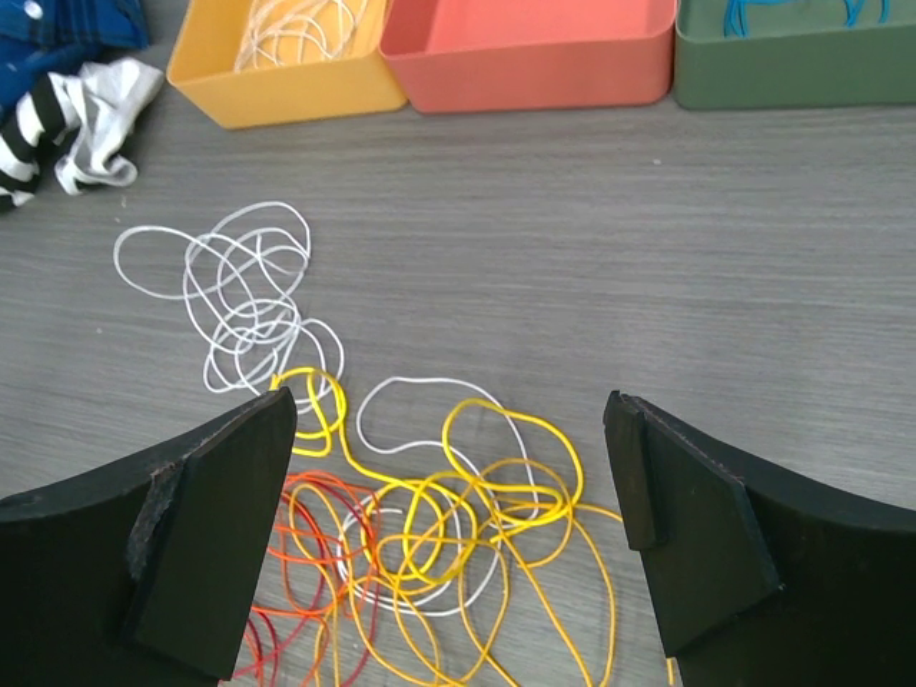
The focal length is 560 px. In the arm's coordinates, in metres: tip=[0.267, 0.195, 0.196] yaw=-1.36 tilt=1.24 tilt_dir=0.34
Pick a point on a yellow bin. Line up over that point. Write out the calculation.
Yellow bin: at (354, 85)
Going straight down, the gripper lands at: (557, 476)
Gap right in the image ≈ -0.124 m
Gap up in the image ≈ 0.269 m
Image right, in the arm's axes = (cos(yaw), sin(yaw)) = (cos(-1.36), sin(-1.36)) = (0.209, -0.978)
Image up, in the arm's axes = (-sin(yaw), cos(yaw)) = (0.978, 0.209)
Move = gap right × image right + gap up × image up = -0.124 × (0.209, -0.978) + 0.269 × (0.978, 0.209) = (0.237, 0.177) m
New position = tip + move = (0.267, 0.195) + (0.237, 0.177) = (0.504, 0.372) m
Distance to move = √(0.237² + 0.177²) = 0.296 m
Lined up before moving (within 0.02 m)? 0.296 ≥ 0.02, so no
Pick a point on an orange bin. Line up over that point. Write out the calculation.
Orange bin: at (463, 56)
Going straight down, the gripper lands at: (557, 476)
Gap right in the image ≈ -0.037 m
Gap up in the image ≈ 0.247 m
Image right, in the arm's axes = (cos(yaw), sin(yaw)) = (cos(-1.36), sin(-1.36)) = (0.209, -0.978)
Image up, in the arm's axes = (-sin(yaw), cos(yaw)) = (0.978, 0.209)
Move = gap right × image right + gap up × image up = -0.037 × (0.209, -0.978) + 0.247 × (0.978, 0.209) = (0.234, 0.088) m
New position = tip + move = (0.267, 0.195) + (0.234, 0.088) = (0.501, 0.283) m
Distance to move = √(0.234² + 0.088²) = 0.250 m
Lined up before moving (within 0.02 m)? 0.250 ≥ 0.02, so no
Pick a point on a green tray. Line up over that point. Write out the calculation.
Green tray: at (799, 57)
Going straight down, the gripper lands at: (557, 476)
Gap right in the image ≈ 0.142 m
Gap up in the image ≈ 0.206 m
Image right, in the arm's axes = (cos(yaw), sin(yaw)) = (cos(-1.36), sin(-1.36)) = (0.209, -0.978)
Image up, in the arm's axes = (-sin(yaw), cos(yaw)) = (0.978, 0.209)
Move = gap right × image right + gap up × image up = 0.142 × (0.209, -0.978) + 0.206 × (0.978, 0.209) = (0.231, -0.096) m
New position = tip + move = (0.267, 0.195) + (0.231, -0.096) = (0.498, 0.099) m
Distance to move = √(0.231² + (-0.096)²) = 0.250 m
Lined up before moving (within 0.02 m)? 0.250 ≥ 0.02, so no
